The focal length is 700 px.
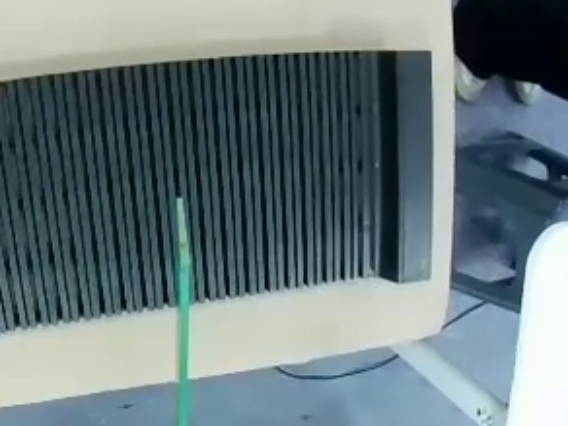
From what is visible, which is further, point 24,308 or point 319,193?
point 319,193

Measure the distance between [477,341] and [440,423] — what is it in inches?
9.60

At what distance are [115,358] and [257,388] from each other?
1102 mm

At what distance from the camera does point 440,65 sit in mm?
563

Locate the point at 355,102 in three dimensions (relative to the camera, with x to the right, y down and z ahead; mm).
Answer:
(54, -83, 519)

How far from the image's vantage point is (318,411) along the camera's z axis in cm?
165.0

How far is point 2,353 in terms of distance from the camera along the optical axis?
0.484m

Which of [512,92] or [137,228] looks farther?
[512,92]

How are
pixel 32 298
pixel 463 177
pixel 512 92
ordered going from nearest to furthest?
1. pixel 32 298
2. pixel 463 177
3. pixel 512 92

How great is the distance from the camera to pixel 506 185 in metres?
1.353

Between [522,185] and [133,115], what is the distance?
1028mm

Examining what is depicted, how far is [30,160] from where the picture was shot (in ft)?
1.470

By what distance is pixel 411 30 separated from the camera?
1.803 ft

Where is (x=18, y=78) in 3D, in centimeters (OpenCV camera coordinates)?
(-18.0, -9.7, 45.5)

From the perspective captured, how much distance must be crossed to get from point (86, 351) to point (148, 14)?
0.255 metres

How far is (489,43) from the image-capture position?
1356 mm

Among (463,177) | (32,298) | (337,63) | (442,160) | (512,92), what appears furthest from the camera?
(512,92)

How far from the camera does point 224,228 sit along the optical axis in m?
0.507

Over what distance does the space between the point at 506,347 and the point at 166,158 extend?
1536mm

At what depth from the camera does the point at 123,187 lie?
47.5 centimetres

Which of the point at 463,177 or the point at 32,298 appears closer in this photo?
the point at 32,298

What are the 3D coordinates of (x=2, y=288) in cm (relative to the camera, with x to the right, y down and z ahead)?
(-19.6, 5.1, 45.9)

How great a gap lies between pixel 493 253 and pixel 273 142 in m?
1.252
